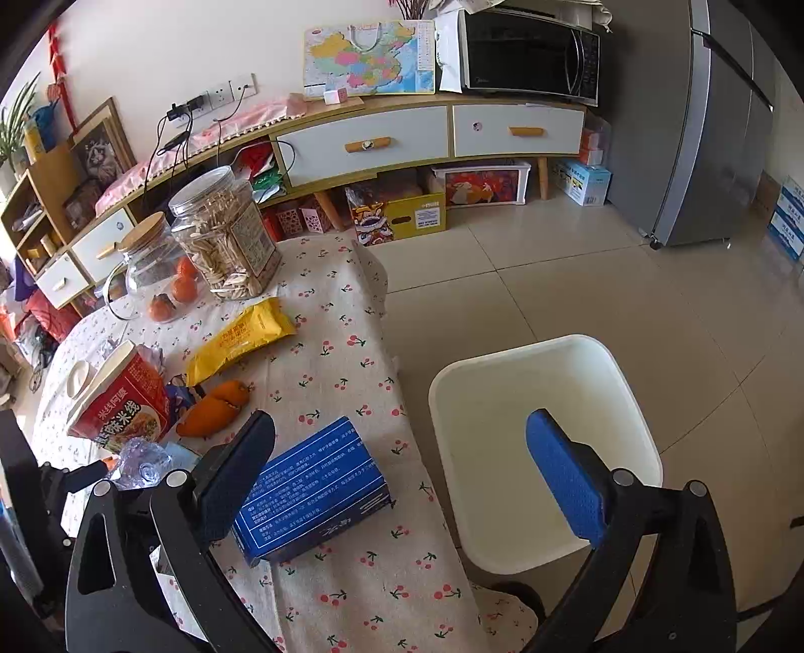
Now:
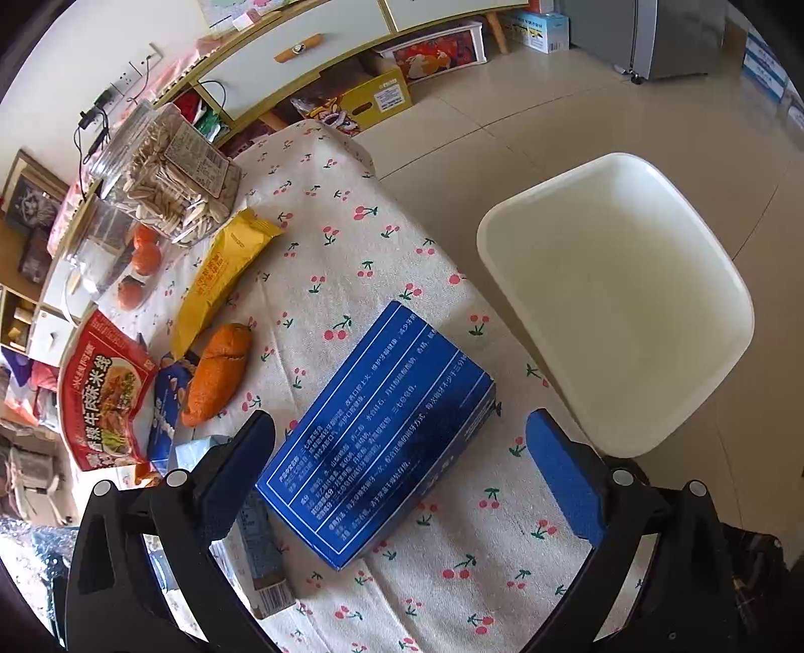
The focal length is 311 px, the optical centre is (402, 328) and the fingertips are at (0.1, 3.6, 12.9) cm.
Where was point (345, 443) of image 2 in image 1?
[288, 486]
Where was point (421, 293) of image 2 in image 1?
[370, 414]
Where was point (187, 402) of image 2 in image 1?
[185, 418]
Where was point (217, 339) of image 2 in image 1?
[224, 387]
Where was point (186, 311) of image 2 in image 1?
[206, 353]
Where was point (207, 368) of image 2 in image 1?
[209, 403]
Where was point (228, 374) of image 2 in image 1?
[224, 413]
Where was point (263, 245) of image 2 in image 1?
[278, 337]
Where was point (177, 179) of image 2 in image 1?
[233, 250]
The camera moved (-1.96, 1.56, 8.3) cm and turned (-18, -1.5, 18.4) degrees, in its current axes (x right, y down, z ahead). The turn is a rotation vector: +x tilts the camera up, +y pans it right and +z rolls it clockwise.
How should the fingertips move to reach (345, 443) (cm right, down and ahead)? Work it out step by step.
Match in image 1: (288, 486)
Lens distortion: too large to triangulate
Depth by eye ~ 11.7 cm
Right of the camera ~ -2.3 cm
Down from the camera ~ 4.6 cm
From the fingertips = (right, down, depth) - fingertips = (-2.3, 4.6, 11.7) - (0.1, 3.6, 12.9) = (-2.4, 1.0, -1.2) cm
If I closed now, would that point be between the fingertips? maybe
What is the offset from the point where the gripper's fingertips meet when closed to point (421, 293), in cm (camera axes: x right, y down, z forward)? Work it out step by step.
Match in image 1: (370, 414)
Lens distortion: small
With the camera's turn undone = (370, 414) rotated by (18, 1.5, -18.4) degrees = (392, 320)
Shift in x = 392 - 421 = -29 px
Pixels from centre = 392 - 402 = -10 px
Depth = (focal length * move right - pixels from centre * move ahead) / shift = (311 * (-1.96) - (-10) * 8.3) / (-29) = (-609.56 - (-83)) / (-29) = -526.56 / (-29) = 18.2 cm
Right of the camera = (x - centre x) * depth / focal length = (421 - 402) * 18.2 / 311 = 1.1 cm
Down from the camera = (y - centre y) * depth / focal length = (293 - 328) * 18.2 / 311 = -2.0 cm
From the fingertips = (right, down, depth) - fingertips = (1.1, -2.0, 18.2) - (0.1, 3.6, 12.9) = (1.0, -5.6, 5.3) cm
If I closed now, would that point be between the fingertips? no
